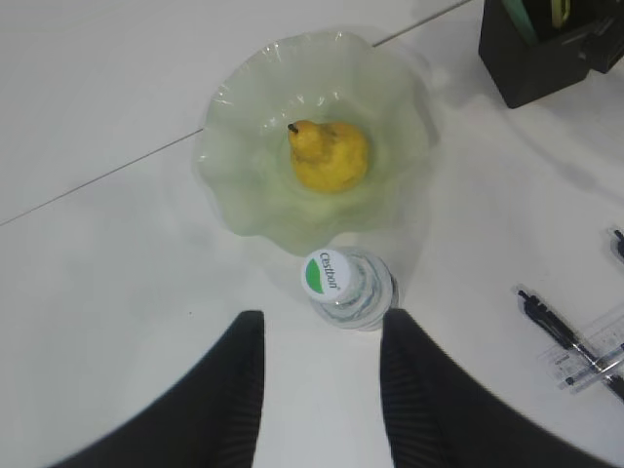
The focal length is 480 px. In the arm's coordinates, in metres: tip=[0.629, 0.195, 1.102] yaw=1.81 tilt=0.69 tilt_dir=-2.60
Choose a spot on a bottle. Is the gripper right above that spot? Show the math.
Bottle: pixel (349, 287)
Spot straight below the gripper: (405, 355)
Error right in the picture ≈ -0.018 m
Error up in the picture ≈ 0.036 m
Picture right, in the arm's axes = (cos(yaw), sin(yaw)) = (cos(1.81), sin(1.81)) = (-0.237, 0.972)
Picture up, in the arm's axes = (-sin(yaw), cos(yaw)) = (-0.972, -0.237)
Move = error right × picture right + error up × picture up = -0.018 × (-0.237, 0.972) + 0.036 × (-0.972, -0.237) = (-0.031, -0.026) m
Target = tip + move = (0.629, 0.195) + (-0.031, -0.026) = (0.598, 0.169) m
Length of the move = √((-0.031)² + (-0.026)²) = 0.040 m
Lined up (within 0.02 m)? 0.040 ≥ 0.02, so no
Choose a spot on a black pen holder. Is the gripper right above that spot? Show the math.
Black pen holder: pixel (527, 72)
Spot straight below the gripper: (405, 355)
Error right in the picture ≈ 0.112 m
Error up in the picture ≈ 0.221 m
Picture right, in the arm's axes = (cos(yaw), sin(yaw)) = (cos(1.81), sin(1.81)) = (-0.237, 0.972)
Picture up, in the arm's axes = (-sin(yaw), cos(yaw)) = (-0.972, -0.237)
Move = error right × picture right + error up × picture up = 0.112 × (-0.237, 0.972) + 0.221 × (-0.972, -0.237) = (-0.241, 0.056) m
Target = tip + move = (0.629, 0.195) + (-0.241, 0.056) = (0.388, 0.251) m
Length of the move = √((-0.241)² + 0.056²) = 0.247 m
Lined up (within 0.02 m)? 0.247 ≥ 0.02, so no
